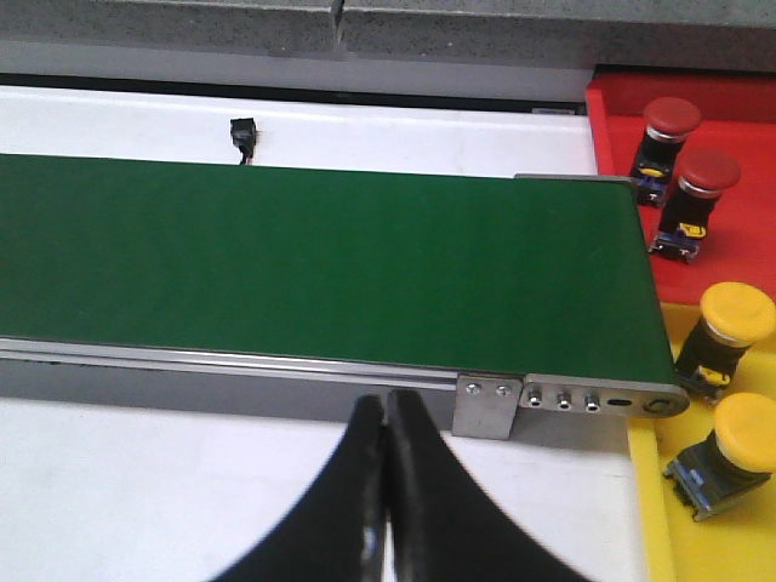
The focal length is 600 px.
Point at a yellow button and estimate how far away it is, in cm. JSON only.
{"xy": [745, 415], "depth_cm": 27.5}
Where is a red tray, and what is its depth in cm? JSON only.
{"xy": [736, 106], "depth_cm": 51.7}
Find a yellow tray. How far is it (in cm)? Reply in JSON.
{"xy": [731, 546], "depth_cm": 31.0}
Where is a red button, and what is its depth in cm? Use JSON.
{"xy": [672, 115], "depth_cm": 41.7}
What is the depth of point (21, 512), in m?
0.34
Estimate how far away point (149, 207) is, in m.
0.39
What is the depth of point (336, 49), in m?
0.52
